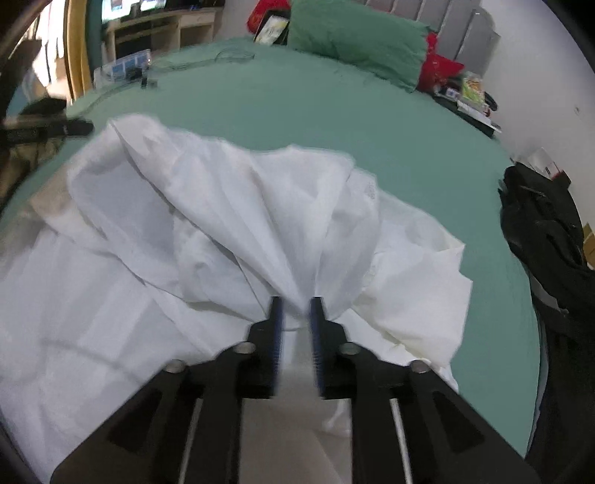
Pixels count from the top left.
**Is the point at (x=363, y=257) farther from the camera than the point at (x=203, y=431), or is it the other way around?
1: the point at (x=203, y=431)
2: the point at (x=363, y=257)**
2

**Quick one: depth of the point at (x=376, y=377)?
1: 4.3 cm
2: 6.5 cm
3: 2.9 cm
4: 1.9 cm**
2

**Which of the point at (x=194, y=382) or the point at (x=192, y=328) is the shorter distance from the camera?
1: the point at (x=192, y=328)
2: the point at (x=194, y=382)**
2

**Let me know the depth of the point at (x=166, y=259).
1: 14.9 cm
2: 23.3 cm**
1

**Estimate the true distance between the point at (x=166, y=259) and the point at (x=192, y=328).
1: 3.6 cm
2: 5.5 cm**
2

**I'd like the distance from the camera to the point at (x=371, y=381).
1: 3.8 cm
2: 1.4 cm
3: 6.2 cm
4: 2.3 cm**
3

